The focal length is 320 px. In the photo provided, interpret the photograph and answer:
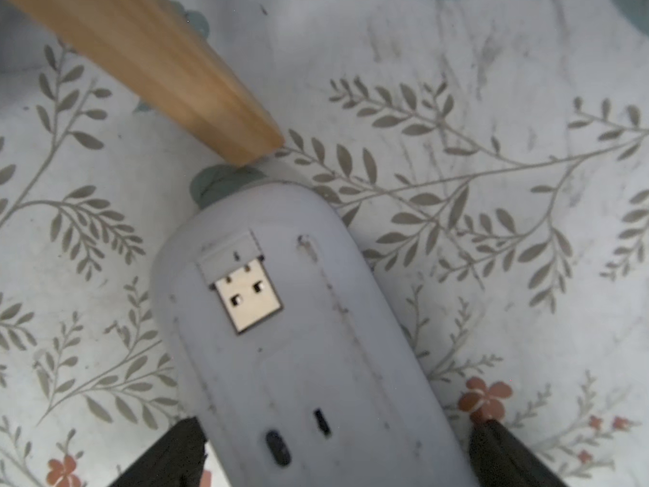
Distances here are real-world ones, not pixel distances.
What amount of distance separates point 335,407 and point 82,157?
101 millimetres

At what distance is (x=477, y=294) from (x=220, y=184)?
0.080m

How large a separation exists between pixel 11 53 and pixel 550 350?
0.590 feet

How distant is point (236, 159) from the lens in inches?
3.22

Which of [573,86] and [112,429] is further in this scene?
[112,429]

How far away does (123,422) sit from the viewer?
0.350 feet

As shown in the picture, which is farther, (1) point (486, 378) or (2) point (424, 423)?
(1) point (486, 378)

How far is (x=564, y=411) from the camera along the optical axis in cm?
8.8

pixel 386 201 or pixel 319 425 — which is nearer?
pixel 319 425

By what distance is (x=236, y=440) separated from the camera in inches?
2.90

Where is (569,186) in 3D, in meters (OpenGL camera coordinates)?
(0.067, 0.014, -0.085)

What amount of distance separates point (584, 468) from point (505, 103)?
0.327 ft

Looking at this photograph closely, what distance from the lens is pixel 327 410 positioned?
0.071 metres

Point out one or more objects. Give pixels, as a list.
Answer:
- sixth mouse (292, 329)

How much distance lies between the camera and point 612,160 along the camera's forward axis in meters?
0.083

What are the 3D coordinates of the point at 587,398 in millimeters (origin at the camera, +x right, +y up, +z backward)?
(75, -41, -87)

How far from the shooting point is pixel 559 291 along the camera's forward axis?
0.087 m

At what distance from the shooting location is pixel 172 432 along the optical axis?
0.278ft
